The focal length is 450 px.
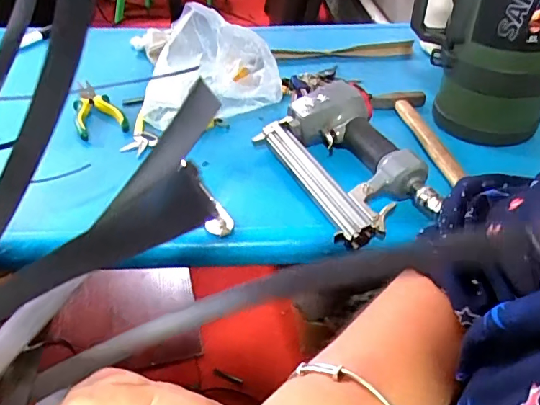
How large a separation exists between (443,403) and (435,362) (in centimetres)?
2.2

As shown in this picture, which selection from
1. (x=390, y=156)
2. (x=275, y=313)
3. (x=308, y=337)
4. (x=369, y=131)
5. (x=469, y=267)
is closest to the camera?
(x=469, y=267)

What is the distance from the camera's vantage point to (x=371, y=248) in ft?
1.68

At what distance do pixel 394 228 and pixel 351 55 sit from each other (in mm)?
444

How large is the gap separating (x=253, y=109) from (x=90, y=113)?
247 mm

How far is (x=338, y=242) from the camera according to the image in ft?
1.62

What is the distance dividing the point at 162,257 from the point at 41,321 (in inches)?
14.34

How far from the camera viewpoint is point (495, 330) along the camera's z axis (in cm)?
21.5

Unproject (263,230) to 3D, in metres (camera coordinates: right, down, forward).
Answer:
(-0.007, 0.032, 0.515)

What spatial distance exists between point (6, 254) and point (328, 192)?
360 mm

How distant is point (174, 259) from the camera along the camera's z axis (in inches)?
19.80

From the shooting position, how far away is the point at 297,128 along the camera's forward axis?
616mm

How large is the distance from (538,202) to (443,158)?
32.7 centimetres

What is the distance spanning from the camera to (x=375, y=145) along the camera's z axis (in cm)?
57.0

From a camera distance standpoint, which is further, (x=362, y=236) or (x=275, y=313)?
(x=275, y=313)

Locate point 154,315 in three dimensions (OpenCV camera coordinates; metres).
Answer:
(-0.267, 0.261, 1.051)

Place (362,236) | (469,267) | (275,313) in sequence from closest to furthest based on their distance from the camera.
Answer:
(469,267)
(362,236)
(275,313)

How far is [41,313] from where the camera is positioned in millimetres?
139

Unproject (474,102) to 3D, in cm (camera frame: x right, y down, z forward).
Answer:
(27.4, -13.4, 60.9)

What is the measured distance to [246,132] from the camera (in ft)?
2.19

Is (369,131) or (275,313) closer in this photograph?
(369,131)

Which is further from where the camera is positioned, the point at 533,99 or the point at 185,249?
the point at 533,99

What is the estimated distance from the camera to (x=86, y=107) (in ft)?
2.23
